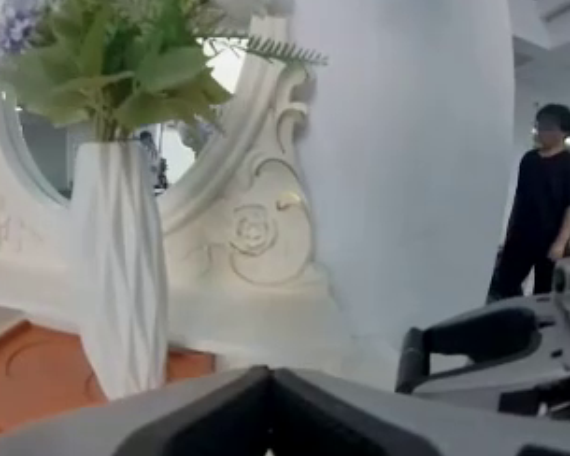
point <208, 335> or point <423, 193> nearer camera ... point <208, 335>
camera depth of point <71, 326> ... 11 in
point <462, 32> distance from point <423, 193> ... 11 in
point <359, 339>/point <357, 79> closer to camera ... point <357, 79>
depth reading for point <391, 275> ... 18 in
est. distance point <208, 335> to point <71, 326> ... 7 in
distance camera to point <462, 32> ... 15 in
